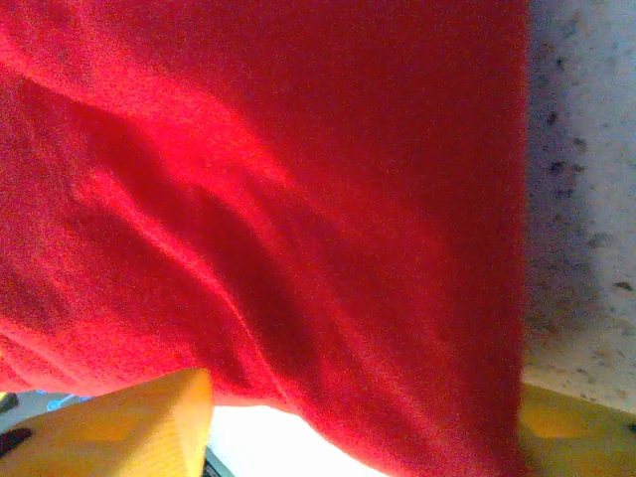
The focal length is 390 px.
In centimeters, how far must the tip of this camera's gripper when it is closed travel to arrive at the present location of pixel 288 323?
1.8

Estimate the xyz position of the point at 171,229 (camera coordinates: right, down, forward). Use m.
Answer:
(-0.043, -0.004, 0.114)

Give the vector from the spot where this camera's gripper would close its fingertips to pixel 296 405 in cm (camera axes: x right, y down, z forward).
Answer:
(-0.8, 0.9, 1.1)

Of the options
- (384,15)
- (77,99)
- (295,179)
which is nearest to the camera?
(384,15)

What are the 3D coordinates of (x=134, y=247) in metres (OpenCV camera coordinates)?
(-0.060, 0.002, 0.126)

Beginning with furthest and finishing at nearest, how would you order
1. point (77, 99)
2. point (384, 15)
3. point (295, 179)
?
point (77, 99) > point (295, 179) > point (384, 15)

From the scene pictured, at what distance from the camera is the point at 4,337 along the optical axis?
14.5cm

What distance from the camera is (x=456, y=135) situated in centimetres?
6.6

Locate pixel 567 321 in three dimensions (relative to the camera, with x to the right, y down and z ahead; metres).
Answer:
(0.045, 0.014, 0.070)

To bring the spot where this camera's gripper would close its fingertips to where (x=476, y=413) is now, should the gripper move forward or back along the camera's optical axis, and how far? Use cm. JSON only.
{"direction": "back", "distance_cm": 1.9}

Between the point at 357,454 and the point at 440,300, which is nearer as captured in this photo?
the point at 440,300

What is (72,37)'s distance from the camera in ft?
0.362

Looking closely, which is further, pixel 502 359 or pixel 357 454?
pixel 357 454

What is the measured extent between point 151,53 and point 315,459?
0.191 meters

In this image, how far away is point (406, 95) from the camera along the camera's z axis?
0.223 ft

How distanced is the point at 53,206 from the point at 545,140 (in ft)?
0.498

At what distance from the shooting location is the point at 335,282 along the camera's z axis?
3.57 inches

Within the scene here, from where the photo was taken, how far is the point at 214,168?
105 millimetres

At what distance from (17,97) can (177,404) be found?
13.4cm

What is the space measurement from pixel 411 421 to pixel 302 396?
0.029 meters

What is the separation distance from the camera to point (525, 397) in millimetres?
73

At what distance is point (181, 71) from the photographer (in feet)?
0.295

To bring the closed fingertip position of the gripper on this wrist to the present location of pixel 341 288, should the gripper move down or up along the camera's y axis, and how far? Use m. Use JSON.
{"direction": "up", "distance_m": 0.024}

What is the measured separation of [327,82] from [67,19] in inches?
3.46

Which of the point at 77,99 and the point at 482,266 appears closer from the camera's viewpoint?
the point at 482,266

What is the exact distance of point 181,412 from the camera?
0.076 metres

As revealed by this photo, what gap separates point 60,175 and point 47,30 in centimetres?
4.5
